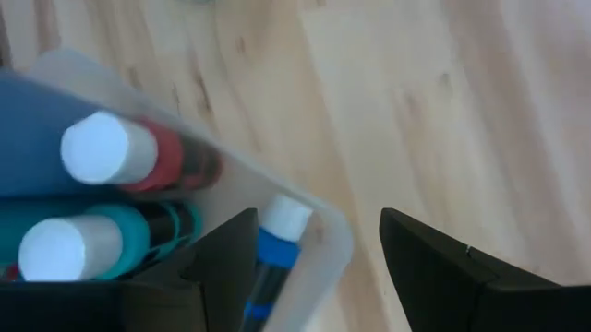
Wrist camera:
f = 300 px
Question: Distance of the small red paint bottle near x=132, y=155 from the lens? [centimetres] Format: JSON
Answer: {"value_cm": 11.4}

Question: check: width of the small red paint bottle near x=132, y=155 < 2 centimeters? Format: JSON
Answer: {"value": false}

